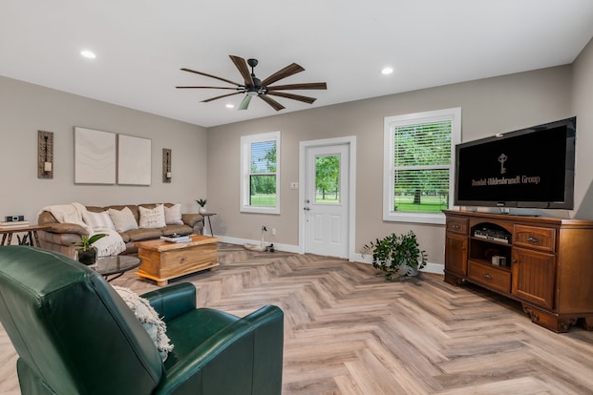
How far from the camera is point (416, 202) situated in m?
4.16

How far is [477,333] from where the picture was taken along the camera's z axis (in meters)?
2.33

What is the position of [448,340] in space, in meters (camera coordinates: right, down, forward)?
(1.19, 1.12, 2.22)

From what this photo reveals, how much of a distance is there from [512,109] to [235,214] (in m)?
4.95

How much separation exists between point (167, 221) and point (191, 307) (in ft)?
12.9

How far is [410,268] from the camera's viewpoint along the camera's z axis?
151 inches

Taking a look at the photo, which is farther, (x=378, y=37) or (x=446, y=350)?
(x=378, y=37)

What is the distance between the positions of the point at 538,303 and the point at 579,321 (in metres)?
0.41

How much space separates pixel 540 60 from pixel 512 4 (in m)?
1.33

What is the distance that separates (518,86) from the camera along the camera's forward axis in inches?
136

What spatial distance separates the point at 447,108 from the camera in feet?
12.7

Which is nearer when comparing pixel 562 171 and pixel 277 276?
pixel 562 171

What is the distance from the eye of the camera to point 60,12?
2.40 m

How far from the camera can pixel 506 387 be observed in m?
1.69

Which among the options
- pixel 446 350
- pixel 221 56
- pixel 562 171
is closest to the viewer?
pixel 446 350

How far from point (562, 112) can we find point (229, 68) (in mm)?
3898

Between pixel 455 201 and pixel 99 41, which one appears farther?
pixel 455 201

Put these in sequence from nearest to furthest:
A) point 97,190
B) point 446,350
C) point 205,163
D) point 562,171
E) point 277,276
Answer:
point 446,350
point 562,171
point 277,276
point 97,190
point 205,163

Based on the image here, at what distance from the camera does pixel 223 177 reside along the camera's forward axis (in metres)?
6.23

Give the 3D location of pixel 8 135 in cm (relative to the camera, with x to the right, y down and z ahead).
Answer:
(-388, -83, 376)

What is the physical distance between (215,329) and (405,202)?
3517 millimetres

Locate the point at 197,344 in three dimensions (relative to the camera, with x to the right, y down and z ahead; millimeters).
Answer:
(-471, 700, 1330)

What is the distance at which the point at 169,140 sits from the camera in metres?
5.74
